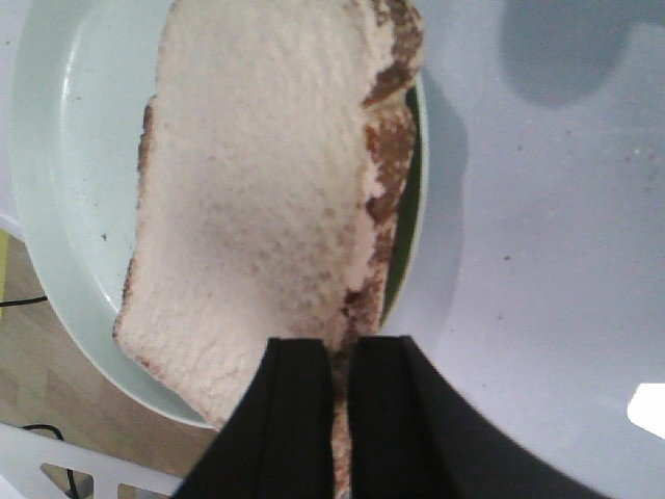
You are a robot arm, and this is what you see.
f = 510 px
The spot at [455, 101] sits 14.8 cm from the camera.
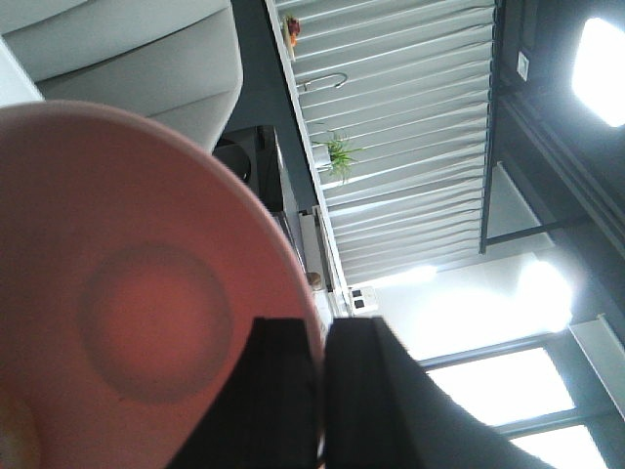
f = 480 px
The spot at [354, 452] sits 8.5 cm from the camera.
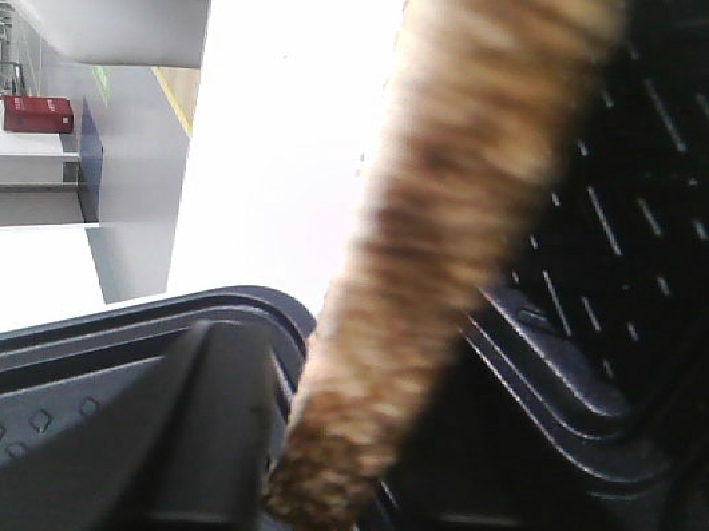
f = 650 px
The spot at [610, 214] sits 15.0 cm from the camera.
